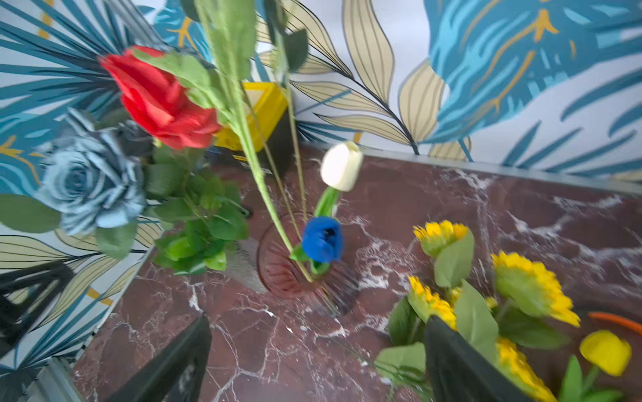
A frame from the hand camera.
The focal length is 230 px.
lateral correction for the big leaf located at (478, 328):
Right
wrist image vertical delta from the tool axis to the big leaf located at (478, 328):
Down 18 cm
